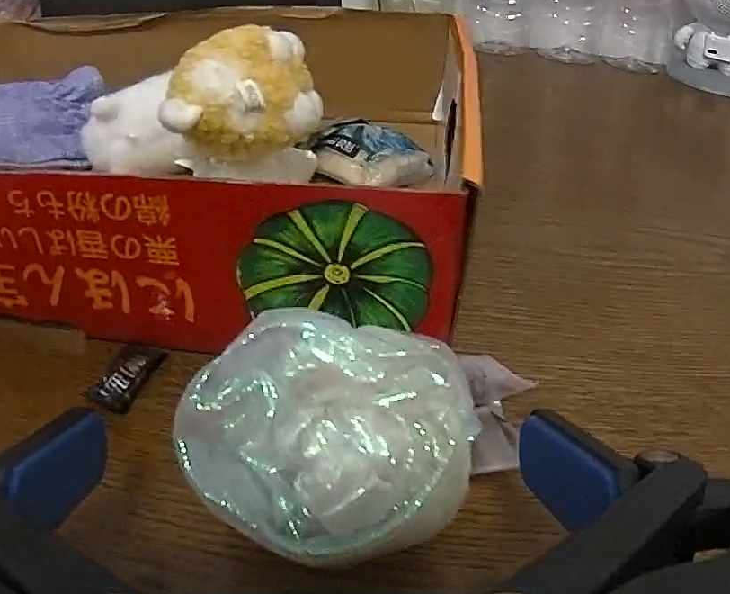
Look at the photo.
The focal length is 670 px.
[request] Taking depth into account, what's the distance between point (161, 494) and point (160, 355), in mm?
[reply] About 57 mm
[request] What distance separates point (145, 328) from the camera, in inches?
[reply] About 8.9 in
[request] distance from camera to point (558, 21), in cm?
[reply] About 54.0 cm
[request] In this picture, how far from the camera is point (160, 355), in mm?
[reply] About 225 mm
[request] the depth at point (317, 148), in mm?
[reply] About 339 mm
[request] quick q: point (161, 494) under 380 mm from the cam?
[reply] Yes
